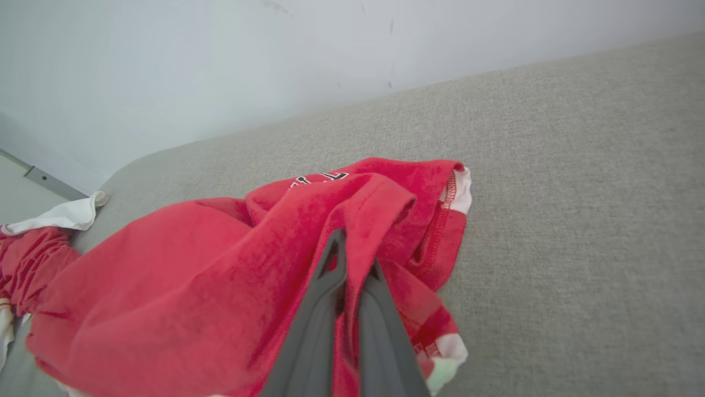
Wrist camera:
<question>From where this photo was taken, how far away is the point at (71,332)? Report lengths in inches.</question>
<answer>6.3 in</answer>
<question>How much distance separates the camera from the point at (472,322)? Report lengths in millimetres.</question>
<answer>133 mm</answer>
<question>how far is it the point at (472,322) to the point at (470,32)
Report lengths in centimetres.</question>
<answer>39.9 cm</answer>
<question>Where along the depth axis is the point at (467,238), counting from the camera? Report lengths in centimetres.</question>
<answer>15.8 cm</answer>
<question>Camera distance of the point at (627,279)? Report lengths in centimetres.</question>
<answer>11.9 cm</answer>
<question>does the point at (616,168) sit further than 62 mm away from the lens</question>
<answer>Yes</answer>
